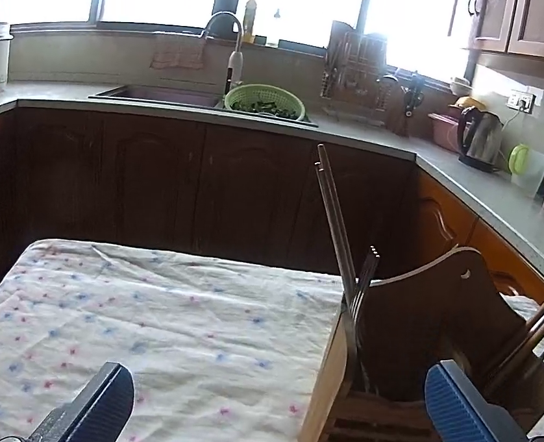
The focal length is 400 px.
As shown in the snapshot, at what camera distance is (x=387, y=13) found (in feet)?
5.92

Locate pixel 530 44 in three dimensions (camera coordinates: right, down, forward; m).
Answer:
(0.864, -0.618, 1.054)

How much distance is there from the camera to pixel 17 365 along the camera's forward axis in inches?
11.30

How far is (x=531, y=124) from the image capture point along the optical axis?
139.1 centimetres

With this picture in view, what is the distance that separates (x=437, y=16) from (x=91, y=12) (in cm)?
175.2

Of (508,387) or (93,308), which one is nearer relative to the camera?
(508,387)

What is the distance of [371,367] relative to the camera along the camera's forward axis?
0.24 metres

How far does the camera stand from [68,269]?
0.43 metres

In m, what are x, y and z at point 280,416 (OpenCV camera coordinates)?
(0.007, 0.161, 0.304)

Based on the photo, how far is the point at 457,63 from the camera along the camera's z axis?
1866 millimetres

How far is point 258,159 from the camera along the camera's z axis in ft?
4.29

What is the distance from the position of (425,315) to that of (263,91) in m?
1.44

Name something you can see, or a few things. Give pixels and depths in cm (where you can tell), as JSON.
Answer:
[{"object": "wooden utensil holder", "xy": [398, 413], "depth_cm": 19.5}, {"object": "cloth-covered table", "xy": [178, 348], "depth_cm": 35.9}, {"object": "green colander", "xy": [266, 98], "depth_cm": 155.3}, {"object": "metal fork", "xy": [363, 283]}]

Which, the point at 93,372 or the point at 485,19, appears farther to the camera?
the point at 485,19

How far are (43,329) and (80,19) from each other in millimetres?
1965

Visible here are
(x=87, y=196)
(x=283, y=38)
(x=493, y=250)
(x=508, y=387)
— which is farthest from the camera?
(x=283, y=38)

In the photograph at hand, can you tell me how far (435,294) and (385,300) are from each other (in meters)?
0.03

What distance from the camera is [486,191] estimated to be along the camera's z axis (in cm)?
104.1
